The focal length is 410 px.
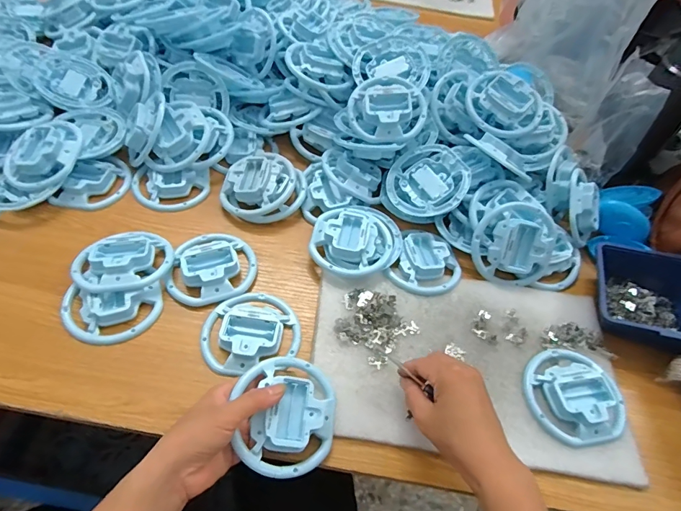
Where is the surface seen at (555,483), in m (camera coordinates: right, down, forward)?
(0.208, 0.221, 0.391)

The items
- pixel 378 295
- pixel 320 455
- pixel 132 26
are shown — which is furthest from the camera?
pixel 132 26

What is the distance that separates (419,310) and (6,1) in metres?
0.88

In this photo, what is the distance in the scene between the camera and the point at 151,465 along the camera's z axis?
12.06 inches

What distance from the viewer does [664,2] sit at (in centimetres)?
73.6

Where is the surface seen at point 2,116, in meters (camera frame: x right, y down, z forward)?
(-0.436, -0.179, 0.539)

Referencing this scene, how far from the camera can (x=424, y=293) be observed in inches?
19.27

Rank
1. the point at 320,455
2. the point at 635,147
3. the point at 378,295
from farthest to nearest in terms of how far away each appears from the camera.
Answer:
1. the point at 635,147
2. the point at 378,295
3. the point at 320,455

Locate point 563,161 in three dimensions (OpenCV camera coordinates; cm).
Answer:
(29.5, -12.3, 54.8)

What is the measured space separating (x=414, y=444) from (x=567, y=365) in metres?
0.19

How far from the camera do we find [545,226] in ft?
1.68

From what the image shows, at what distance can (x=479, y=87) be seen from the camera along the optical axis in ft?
1.86

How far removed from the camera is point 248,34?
2.085 feet

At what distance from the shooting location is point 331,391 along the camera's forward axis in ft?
1.30

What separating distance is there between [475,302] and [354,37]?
1.336 ft

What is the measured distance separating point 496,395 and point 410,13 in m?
0.77

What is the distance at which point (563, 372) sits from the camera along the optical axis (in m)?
0.43

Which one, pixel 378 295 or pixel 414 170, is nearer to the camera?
pixel 378 295

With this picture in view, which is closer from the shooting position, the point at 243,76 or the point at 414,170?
the point at 414,170

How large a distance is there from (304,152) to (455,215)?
0.772 feet

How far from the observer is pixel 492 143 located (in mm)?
520

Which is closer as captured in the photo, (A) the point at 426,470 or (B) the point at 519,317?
(A) the point at 426,470

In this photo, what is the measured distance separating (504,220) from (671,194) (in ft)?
0.81
